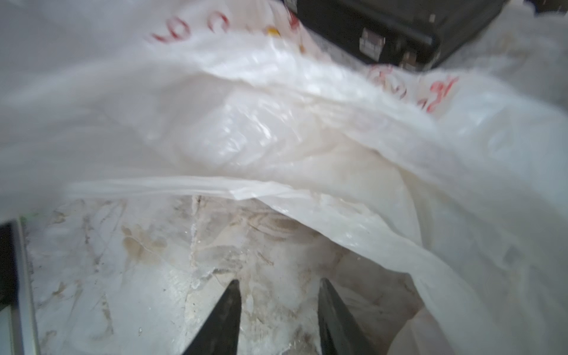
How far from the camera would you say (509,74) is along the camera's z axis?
9.87 inches

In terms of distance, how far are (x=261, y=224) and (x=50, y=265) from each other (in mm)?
225

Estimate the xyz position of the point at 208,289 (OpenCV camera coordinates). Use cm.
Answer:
(-6.5, 9.6, 18.2)

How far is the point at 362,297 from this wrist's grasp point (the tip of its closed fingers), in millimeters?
109

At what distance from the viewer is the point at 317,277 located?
0.582ft

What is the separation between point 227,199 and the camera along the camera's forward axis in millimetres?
217

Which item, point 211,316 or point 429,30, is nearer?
point 211,316

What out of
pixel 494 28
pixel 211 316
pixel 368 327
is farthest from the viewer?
pixel 494 28

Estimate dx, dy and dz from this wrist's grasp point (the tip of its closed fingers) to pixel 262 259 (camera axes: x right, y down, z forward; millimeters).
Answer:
(-17, 22, 93)

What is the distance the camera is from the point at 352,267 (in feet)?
0.583

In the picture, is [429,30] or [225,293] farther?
[429,30]

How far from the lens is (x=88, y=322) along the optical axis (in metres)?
0.182

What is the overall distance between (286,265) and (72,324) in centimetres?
20.3

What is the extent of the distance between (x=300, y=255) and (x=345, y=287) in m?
0.045

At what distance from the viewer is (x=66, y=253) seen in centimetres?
21.1

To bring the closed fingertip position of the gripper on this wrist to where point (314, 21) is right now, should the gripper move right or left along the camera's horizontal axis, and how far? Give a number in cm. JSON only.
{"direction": "right", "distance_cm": 5.2}

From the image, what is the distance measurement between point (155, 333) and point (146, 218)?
103mm

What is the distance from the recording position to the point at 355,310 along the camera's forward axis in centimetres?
16.4

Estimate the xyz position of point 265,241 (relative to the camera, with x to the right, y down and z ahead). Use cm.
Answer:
(-1.4, 5.9, 19.5)

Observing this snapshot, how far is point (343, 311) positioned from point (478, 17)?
334 millimetres

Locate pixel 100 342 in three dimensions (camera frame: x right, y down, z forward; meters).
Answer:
(-0.157, 0.136, 0.174)

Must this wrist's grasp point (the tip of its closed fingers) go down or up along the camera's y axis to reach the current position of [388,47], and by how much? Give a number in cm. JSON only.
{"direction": "up", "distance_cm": 19.4}

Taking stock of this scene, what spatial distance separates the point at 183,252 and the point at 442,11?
1.193 feet

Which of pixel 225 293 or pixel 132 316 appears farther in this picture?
pixel 132 316

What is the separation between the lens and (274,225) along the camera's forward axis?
0.657 ft

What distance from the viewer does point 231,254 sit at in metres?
0.193

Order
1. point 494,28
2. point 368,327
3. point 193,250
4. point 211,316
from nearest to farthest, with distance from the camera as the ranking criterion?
point 211,316, point 368,327, point 193,250, point 494,28
